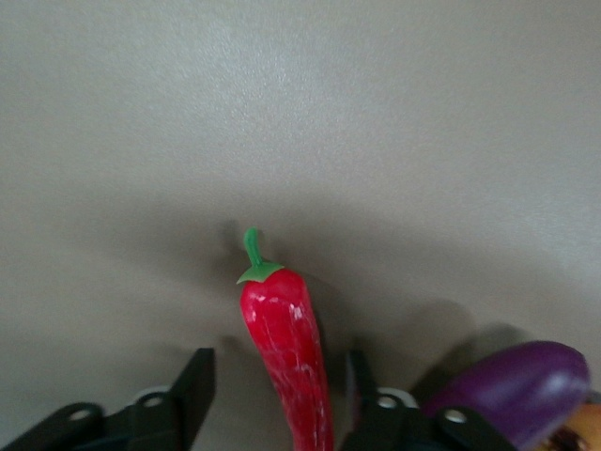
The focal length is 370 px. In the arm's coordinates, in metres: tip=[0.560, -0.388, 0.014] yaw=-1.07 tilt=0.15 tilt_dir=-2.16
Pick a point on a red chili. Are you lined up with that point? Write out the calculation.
Red chili: at (278, 315)
Spot straight below the gripper: (280, 367)
Gap right in the picture ≈ 0.000 m
Gap up in the picture ≈ 0.029 m
Picture right, in the arm's axes = (cos(yaw), sin(yaw)) = (cos(-1.07), sin(-1.07)) = (0.480, -0.877)
Picture up, in the arm's axes = (-sin(yaw), cos(yaw)) = (0.877, 0.480)
Move = gap right × picture right + gap up × picture up = 0.000 × (0.480, -0.877) + 0.029 × (0.877, 0.480) = (0.025, 0.014) m
Goal = tip + move = (0.560, -0.388) + (0.025, 0.014) = (0.585, -0.374) m
Distance to move = √(0.025² + 0.014²) = 0.029 m
Lined up (within 0.02 m)? 0.029 ≥ 0.02, so no
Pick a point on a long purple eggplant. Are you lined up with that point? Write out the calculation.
Long purple eggplant: at (527, 387)
Spot straight below the gripper: (280, 367)
Gap right in the picture ≈ 0.098 m
Gap up in the picture ≈ 0.002 m
Picture right, in the arm's axes = (cos(yaw), sin(yaw)) = (cos(-1.07), sin(-1.07)) = (0.480, -0.877)
Picture up, in the arm's axes = (-sin(yaw), cos(yaw)) = (0.877, 0.480)
Move = gap right × picture right + gap up × picture up = 0.098 × (0.480, -0.877) + 0.002 × (0.877, 0.480) = (0.049, -0.085) m
Goal = tip + move = (0.560, -0.388) + (0.049, -0.085) = (0.609, -0.473) m
Distance to move = √(0.049² + (-0.085)²) = 0.098 m
Lined up (within 0.02 m)? 0.098 ≥ 0.02, so no
